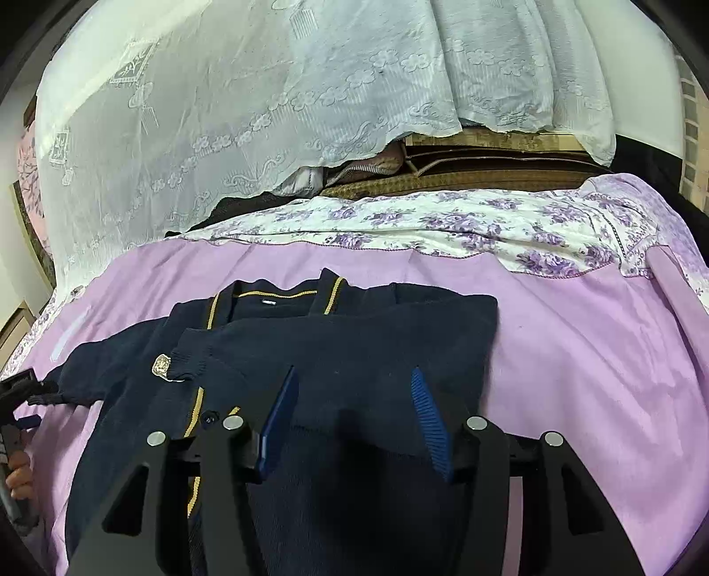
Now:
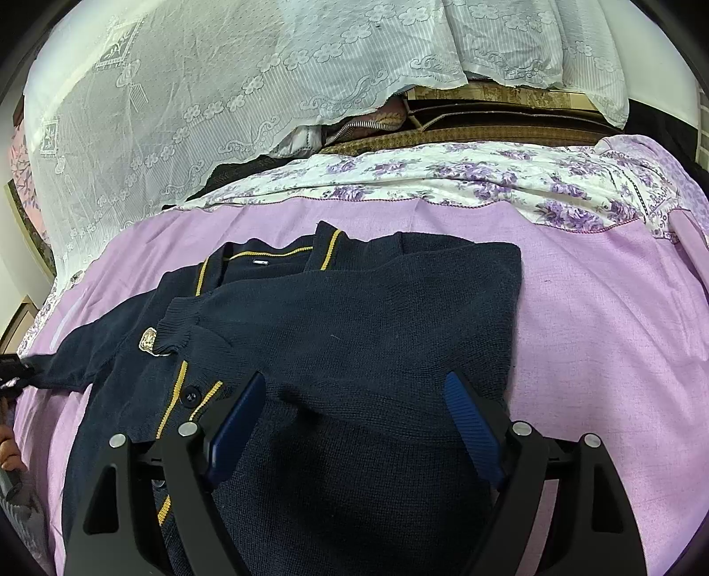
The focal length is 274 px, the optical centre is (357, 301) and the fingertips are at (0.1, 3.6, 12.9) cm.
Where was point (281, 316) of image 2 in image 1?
[290, 353]
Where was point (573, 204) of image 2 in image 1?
[552, 251]
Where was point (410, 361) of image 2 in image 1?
[402, 394]
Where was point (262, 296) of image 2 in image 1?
[272, 335]
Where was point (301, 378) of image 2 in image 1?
[309, 407]
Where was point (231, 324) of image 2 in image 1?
[244, 358]
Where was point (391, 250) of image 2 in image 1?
[386, 299]
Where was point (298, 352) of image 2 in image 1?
[306, 385]
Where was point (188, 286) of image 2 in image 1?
[200, 319]
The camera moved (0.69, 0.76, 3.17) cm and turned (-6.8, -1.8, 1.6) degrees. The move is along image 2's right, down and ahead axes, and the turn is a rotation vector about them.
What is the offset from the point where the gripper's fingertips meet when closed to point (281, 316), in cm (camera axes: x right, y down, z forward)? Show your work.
In image 1: (290, 353)
Lens distortion: small
With the camera's turn undone = (290, 353) rotated by (6.8, 1.8, -1.6) degrees = (301, 321)
Disparity in x = 301 − 281 = 20 px
Pixels from centre = 301 − 357 = -56 px
Depth = (focal length × move right − pixels from centre × move ahead) / disparity = (274 × 0.69 − (-56) × 3.17) / 20 = (189.06 − (-177.52)) / 20 = 366.58 / 20 = 18.3 cm
Right of the camera = (x − centre x) × depth / focal length = (281 − 357) × 18.3 / 274 = -5.1 cm
Down from the camera = (y − centre y) × depth / focal length = (316 − 301) × 18.3 / 274 = 1.0 cm
Offset = (right, down, depth) − fingertips = (-5.1, 1.0, 18.3) − (0.1, 3.6, 12.9) = (-5.2, -2.6, 5.4) cm
Would the fingertips close on that exact spot? no
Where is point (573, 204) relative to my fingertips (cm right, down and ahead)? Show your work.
In image 1: (552, 251)
Lens distortion: too large to triangulate
Depth ≈ 18.6 cm
Right of the camera ≈ 20.5 cm
Down from the camera ≈ -9.3 cm
Offset = (right, down, depth) − fingertips = (20.5, -9.3, 18.6) − (0.1, 3.6, 12.9) = (20.4, -12.9, 5.7) cm
Would the fingertips close on that exact spot? no
